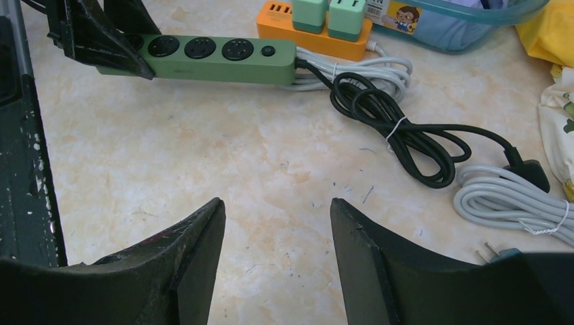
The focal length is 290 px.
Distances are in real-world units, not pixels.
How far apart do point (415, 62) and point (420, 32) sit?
3.7cm

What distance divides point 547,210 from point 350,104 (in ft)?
0.70

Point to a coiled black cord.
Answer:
(392, 125)

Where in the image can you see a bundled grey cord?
(501, 200)

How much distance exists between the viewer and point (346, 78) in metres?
0.35

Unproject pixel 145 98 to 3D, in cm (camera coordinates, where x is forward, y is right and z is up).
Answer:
(40.9, -19.9, 9.3)

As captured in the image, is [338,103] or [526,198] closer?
[526,198]

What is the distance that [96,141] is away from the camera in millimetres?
386

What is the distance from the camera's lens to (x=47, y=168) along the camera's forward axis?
14.77 inches

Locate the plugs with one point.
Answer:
(310, 11)

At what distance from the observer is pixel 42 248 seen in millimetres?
329

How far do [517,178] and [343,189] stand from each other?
16.7 cm

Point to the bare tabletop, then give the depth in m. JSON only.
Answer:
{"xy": [223, 156], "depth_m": 0.360}

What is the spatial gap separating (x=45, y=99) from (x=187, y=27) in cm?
23.4

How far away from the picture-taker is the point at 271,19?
0.41 m

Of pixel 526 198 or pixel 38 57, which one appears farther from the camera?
pixel 38 57

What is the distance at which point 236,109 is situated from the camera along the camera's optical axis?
0.39 m

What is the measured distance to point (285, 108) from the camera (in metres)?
0.38

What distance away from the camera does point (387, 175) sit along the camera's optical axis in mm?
332

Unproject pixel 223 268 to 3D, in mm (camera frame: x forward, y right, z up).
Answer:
(306, -67, -109)

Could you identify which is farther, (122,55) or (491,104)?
(491,104)
